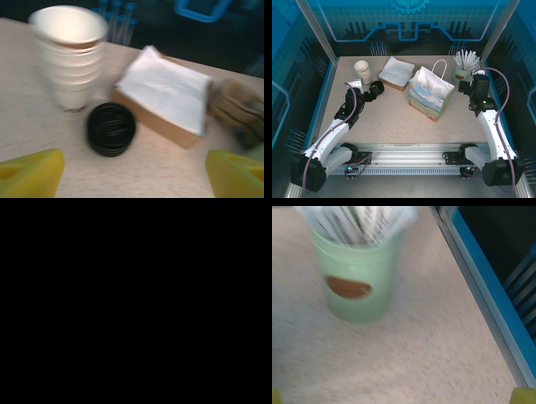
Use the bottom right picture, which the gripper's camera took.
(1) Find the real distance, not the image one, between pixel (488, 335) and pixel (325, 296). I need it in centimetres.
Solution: Roughly 26.5 cm in a straight line.
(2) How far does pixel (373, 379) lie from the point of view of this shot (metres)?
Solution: Looks like 0.329 m.
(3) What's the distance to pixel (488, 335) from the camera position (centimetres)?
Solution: Depth: 39.2 cm.
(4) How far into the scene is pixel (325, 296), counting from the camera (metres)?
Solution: About 0.388 m from the camera.
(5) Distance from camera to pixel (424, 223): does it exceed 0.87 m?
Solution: No.
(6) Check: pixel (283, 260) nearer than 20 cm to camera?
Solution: No.
